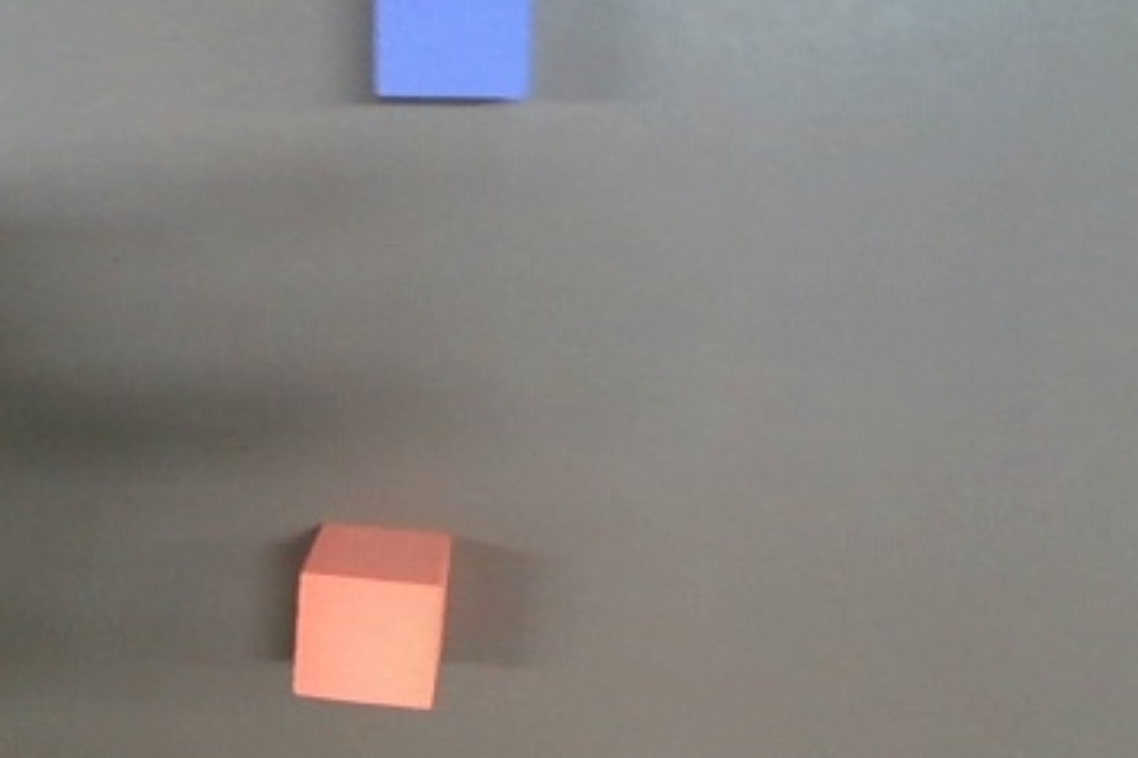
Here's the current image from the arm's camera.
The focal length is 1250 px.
With the gripper at the image centre, which of its sides is less likely to bump the orange block located at column 374, row 586, left or right? -> Right.
The orange block located at column 374, row 586 would vanish from the frame earliest under a pan in which direction, right or left? -> Right.
